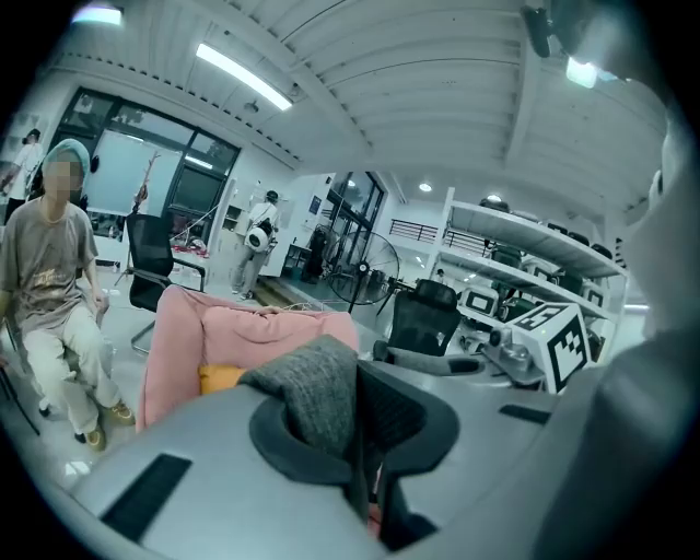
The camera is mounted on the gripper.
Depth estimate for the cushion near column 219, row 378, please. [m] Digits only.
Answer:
0.32
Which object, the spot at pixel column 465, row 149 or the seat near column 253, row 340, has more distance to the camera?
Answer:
spot at pixel column 465, row 149
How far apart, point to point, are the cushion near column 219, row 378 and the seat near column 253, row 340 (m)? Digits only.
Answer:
0.14
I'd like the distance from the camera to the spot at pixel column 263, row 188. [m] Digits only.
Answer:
2.60
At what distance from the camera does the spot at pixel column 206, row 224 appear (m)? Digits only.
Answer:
2.55
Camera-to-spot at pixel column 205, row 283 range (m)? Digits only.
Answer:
2.31
